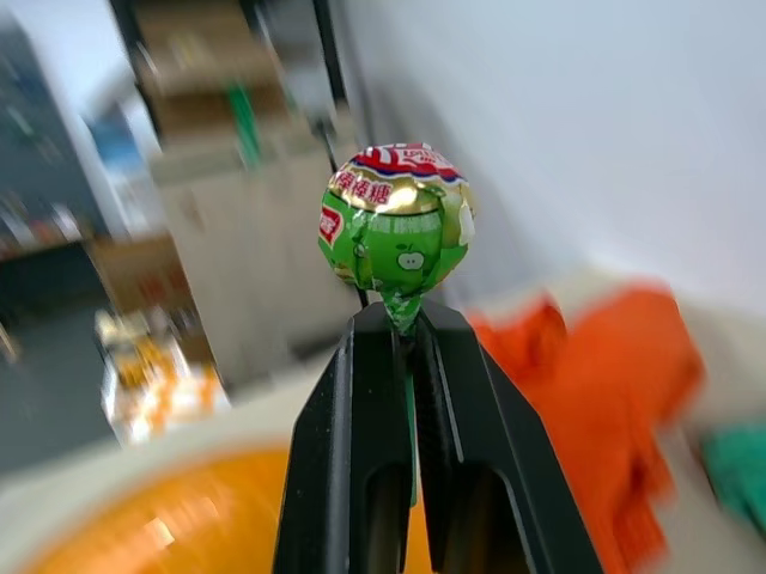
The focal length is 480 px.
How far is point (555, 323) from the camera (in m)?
0.551
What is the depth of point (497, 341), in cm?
50.0
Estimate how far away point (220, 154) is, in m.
0.899
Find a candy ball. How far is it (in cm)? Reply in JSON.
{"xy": [395, 220], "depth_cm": 7.3}
